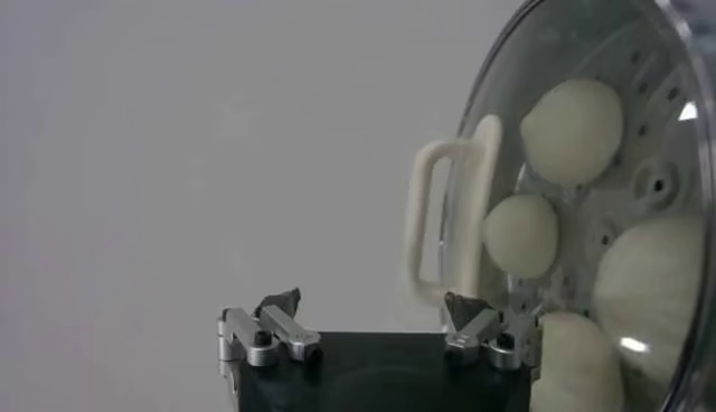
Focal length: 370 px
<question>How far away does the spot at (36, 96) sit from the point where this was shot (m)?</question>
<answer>Roughly 0.507m from the viewpoint.</answer>
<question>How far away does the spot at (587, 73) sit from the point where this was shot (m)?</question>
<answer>Roughly 0.272m from the viewpoint.</answer>
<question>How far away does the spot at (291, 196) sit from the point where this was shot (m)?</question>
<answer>Roughly 0.547m from the viewpoint.</answer>
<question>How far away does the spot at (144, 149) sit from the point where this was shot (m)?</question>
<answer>Roughly 0.526m from the viewpoint.</answer>
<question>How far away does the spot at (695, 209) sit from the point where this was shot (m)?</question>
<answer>Roughly 0.187m from the viewpoint.</answer>
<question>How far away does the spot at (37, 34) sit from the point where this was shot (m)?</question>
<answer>Roughly 0.497m from the viewpoint.</answer>
